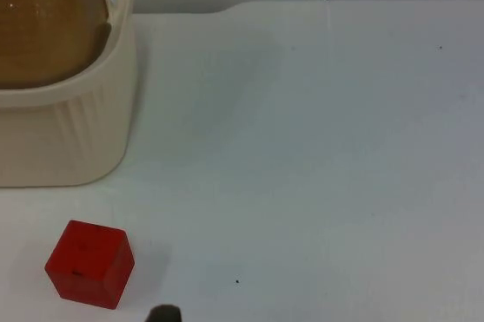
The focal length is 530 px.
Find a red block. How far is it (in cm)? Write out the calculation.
Location: (90, 262)
Edges: (51, 255), (129, 272)
Size in the image = √((129 - 51)² + (272 - 255)²) = 80 px
Physical size ≈ 6.8 cm
Depth = focal length × physical size / size in the image = 530 × 6.8 / 80 = 45.0 cm
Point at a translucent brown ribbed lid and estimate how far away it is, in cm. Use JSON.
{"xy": [3, 31], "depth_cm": 41.2}
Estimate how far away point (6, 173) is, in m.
0.528
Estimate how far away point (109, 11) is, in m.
0.482
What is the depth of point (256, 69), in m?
0.649
